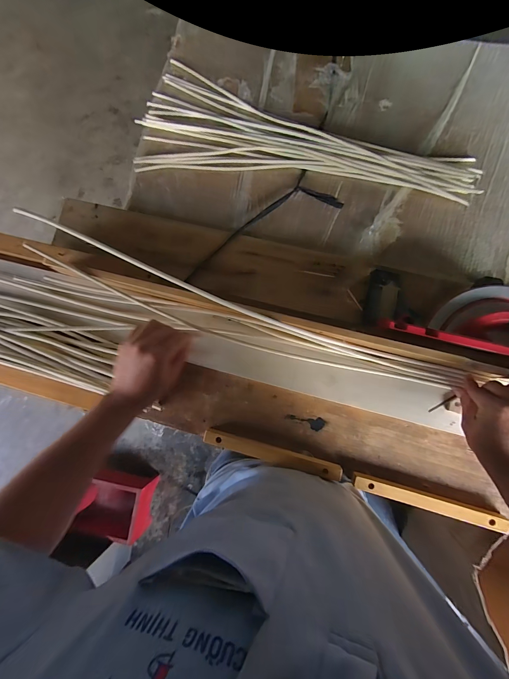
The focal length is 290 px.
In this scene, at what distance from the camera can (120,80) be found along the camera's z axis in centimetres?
159.5

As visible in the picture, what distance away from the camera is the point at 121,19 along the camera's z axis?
1.647 meters

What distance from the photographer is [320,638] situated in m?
0.192

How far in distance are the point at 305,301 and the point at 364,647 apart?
1.700ft

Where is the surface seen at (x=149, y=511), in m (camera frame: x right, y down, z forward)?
(-0.471, 0.772, 1.312)

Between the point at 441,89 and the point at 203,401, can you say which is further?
the point at 441,89

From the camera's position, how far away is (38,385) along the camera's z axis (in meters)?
0.513

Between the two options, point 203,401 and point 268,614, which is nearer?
point 268,614

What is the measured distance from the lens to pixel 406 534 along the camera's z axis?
1.203 m

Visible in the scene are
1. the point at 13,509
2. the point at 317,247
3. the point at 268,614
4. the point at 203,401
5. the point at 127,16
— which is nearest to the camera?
the point at 268,614

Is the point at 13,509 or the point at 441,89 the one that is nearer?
the point at 13,509

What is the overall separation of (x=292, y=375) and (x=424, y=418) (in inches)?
8.61

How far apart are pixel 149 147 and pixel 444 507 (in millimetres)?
925

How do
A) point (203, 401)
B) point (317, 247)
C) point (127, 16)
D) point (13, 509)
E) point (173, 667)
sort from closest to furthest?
point (173, 667) → point (13, 509) → point (203, 401) → point (317, 247) → point (127, 16)

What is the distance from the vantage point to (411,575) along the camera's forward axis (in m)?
0.302

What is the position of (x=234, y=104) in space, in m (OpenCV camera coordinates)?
(-0.047, -0.547, 0.681)

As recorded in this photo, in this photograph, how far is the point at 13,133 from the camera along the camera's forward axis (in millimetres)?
1549

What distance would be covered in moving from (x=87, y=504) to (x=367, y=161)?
1565 millimetres

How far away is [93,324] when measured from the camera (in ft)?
1.683

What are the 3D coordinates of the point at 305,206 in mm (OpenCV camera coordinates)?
(113, -293, 646)

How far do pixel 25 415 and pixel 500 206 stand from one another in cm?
201.3

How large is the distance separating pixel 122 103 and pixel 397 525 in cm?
255.6

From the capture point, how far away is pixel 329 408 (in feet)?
1.594
